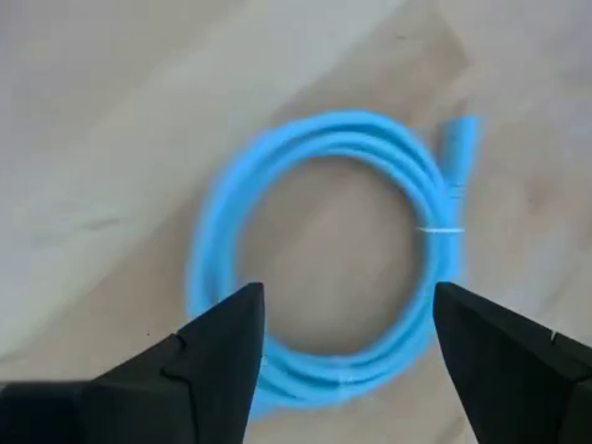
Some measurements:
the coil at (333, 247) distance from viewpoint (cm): 19.4
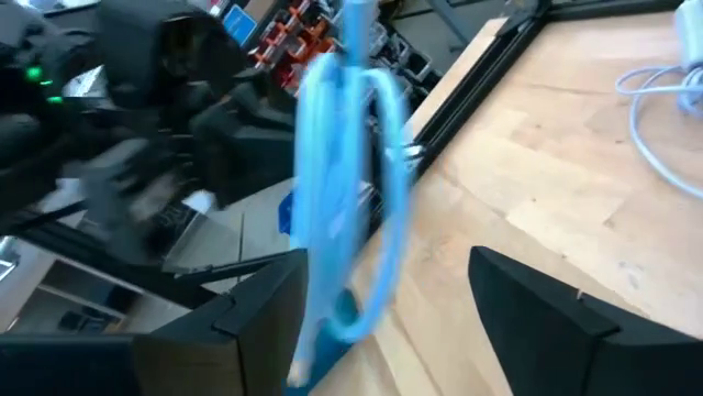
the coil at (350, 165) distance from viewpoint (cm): 13.3
